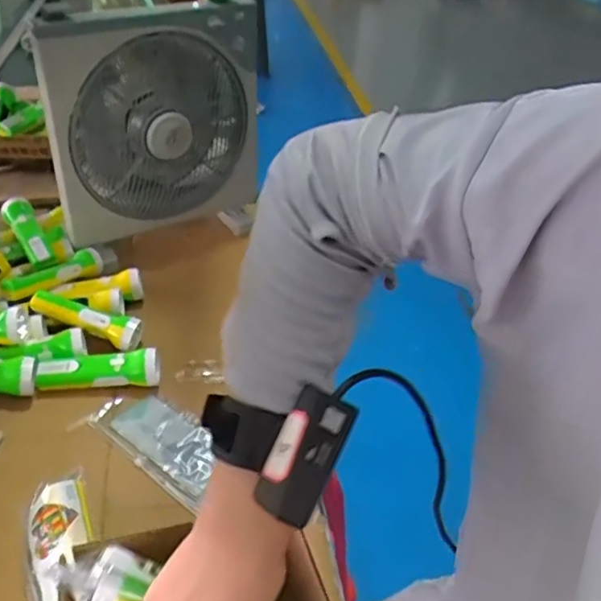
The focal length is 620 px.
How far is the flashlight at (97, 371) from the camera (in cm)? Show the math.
Endpoints: (35, 372), (160, 367)
Real size ≈ 17.6 cm
Size in the image = √((160 - 35)² + (372 - 367)²) = 125 px
Depth = focal length · real size / size in the image = 620 · 17.6 / 125 = 87.3 cm
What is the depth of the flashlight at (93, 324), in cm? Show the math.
Endpoints: (29, 305), (141, 338)
Real size ≈ 17.5 cm
Size in the image = √((141 - 29)² + (338 - 305)²) = 117 px
Depth = focal length · real size / size in the image = 620 · 17.5 / 117 = 92.7 cm
